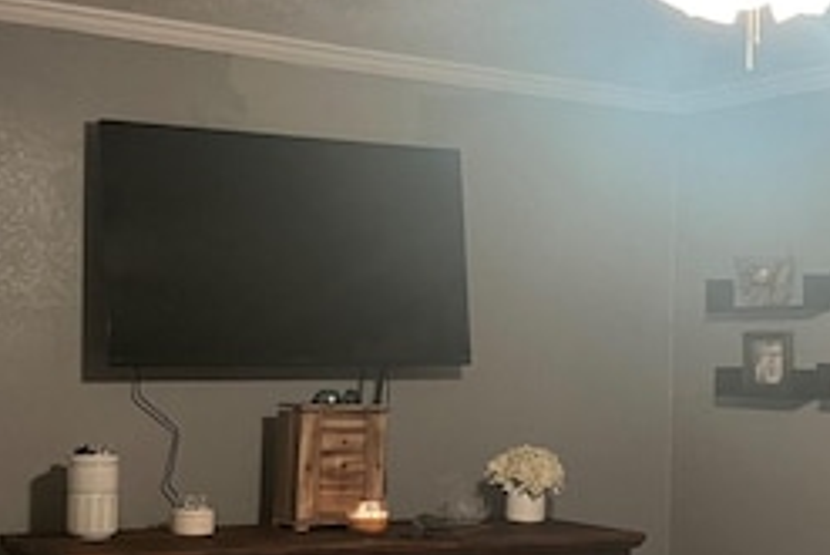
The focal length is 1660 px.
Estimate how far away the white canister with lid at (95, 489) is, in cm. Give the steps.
Opposite edges: (92, 447), (92, 541)
True size ≈ 22.1 cm
Apparent size = 541 - 447 = 94 px
Depth = focal length × true size / apparent size = 1660 × 22.1 / 94 = 390.3 cm
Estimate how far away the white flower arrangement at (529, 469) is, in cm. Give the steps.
Opposite edges: (485, 465), (565, 474)
True size ≈ 22.0 cm
Apparent size = √((565 - 485)² + (474 - 465)²) = 81 px
Depth = focal length × true size / apparent size = 1660 × 22.0 / 81 = 450.9 cm
